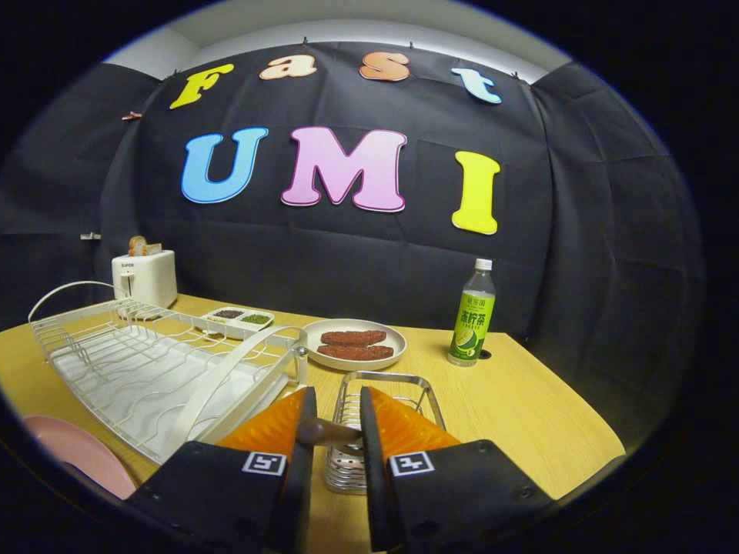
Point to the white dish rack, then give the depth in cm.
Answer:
(152, 369), 23.4 cm

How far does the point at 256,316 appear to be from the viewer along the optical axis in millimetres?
538

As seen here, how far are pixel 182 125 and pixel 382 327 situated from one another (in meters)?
1.077

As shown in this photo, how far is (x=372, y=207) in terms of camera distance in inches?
26.38

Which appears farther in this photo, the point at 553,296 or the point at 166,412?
the point at 553,296

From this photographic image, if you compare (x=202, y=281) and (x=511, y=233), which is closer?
(x=202, y=281)

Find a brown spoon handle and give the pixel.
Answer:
(328, 432)

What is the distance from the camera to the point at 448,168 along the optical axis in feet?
2.213

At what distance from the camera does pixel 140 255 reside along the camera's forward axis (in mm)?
409

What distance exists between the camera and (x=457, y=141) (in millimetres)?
667

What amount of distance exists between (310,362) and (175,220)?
0.700 metres

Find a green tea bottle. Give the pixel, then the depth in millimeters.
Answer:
[472, 315], 396 millimeters

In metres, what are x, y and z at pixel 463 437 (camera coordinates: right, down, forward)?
(0.112, 0.202, 0.212)

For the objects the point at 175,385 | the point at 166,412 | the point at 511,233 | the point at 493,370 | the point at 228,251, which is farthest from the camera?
the point at 511,233

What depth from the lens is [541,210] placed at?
0.718 meters

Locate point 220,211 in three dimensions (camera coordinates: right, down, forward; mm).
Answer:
(-437, -233, 635)

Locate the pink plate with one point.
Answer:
(75, 455)

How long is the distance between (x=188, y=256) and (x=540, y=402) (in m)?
0.955

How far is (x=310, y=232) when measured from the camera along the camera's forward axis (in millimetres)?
666

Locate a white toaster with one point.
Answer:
(145, 277)

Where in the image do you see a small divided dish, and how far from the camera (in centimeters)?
(241, 317), 50.3 centimeters

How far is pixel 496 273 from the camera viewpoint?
2.389 ft

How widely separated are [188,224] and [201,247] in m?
0.103
